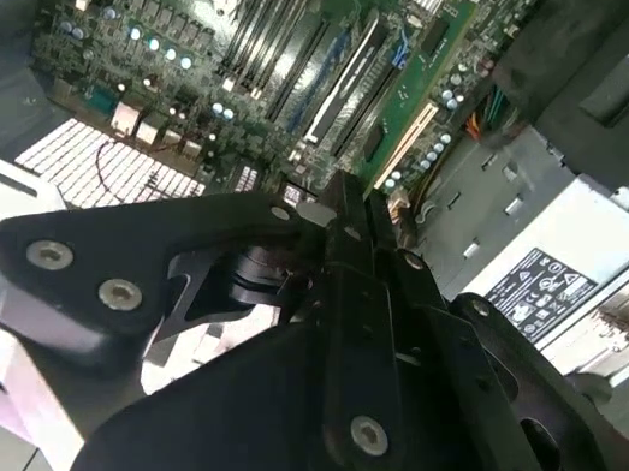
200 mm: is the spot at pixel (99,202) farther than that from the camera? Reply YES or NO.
YES
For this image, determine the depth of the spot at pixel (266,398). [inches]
2.8
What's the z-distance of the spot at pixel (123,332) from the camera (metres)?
0.070
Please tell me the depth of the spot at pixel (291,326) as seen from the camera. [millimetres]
89
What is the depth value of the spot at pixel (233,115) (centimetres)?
38.9
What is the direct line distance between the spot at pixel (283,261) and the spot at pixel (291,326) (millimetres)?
29
